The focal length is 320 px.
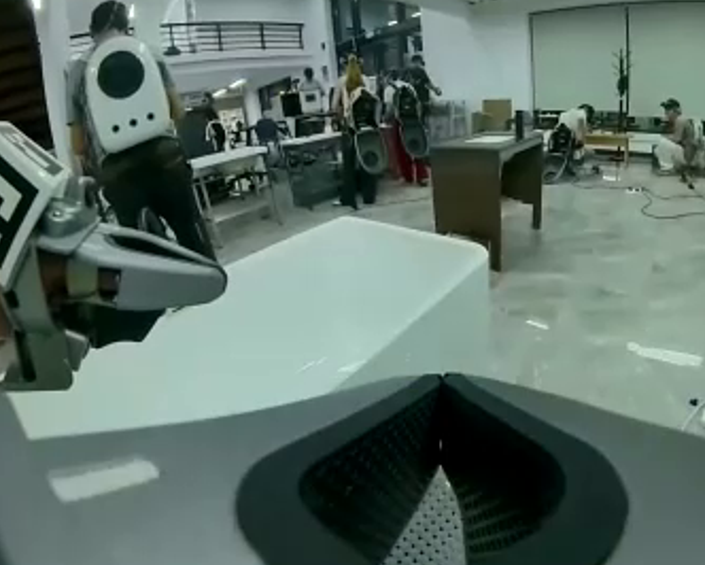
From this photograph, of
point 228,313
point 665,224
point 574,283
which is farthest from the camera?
point 665,224

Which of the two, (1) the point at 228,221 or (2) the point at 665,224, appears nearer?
(2) the point at 665,224

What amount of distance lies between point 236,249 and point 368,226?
77.71 inches

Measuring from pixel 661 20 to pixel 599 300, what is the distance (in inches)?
178.19

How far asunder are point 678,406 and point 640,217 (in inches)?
75.99

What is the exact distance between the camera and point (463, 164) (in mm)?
1567

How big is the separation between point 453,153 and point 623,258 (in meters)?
1.259

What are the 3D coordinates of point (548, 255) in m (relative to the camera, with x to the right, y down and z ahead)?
(1.222, -0.130, 1.752)

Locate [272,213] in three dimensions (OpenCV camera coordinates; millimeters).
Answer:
(-916, -750, 3644)

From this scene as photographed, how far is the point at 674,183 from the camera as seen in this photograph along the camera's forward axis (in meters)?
2.244

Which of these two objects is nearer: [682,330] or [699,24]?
[682,330]

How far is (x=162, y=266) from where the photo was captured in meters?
0.207

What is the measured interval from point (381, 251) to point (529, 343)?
75.1 centimetres

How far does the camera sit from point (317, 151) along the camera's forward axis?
3508 mm

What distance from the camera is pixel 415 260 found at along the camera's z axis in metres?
1.010

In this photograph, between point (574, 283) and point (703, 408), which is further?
point (574, 283)

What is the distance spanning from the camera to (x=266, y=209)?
381.9 centimetres

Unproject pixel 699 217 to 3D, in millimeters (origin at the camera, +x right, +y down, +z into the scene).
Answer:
(2759, -385, 1560)

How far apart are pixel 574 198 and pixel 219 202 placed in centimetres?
360.7

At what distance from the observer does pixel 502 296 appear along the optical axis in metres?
1.538

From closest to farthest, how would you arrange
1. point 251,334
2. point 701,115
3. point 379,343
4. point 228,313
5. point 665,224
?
point 379,343
point 251,334
point 228,313
point 665,224
point 701,115

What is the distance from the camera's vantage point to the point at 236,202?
3.283 m

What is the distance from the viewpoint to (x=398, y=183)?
152.27 inches
